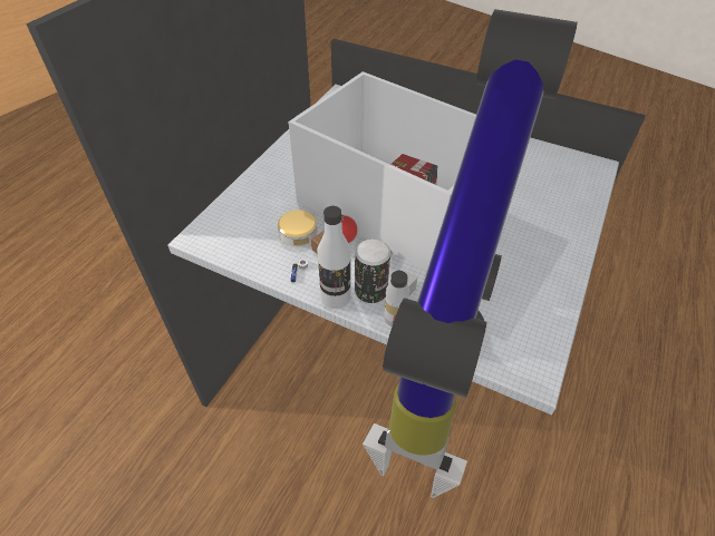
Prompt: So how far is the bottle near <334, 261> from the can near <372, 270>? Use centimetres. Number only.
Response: 7.7

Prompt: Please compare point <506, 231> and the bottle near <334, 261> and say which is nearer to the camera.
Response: bottle near <334, 261>

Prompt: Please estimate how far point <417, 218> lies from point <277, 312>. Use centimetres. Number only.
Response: 117.4

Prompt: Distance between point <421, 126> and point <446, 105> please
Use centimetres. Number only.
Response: 9.2

